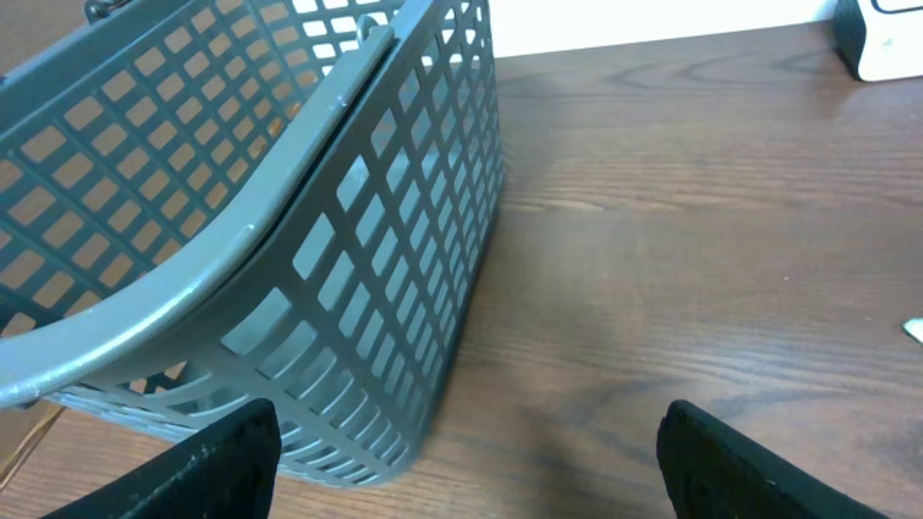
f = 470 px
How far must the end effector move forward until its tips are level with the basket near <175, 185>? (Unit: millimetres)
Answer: about 321 millimetres
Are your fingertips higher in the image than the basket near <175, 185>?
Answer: no
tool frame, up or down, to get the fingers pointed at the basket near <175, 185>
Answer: down
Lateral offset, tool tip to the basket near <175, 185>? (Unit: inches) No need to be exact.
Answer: left by 10 inches
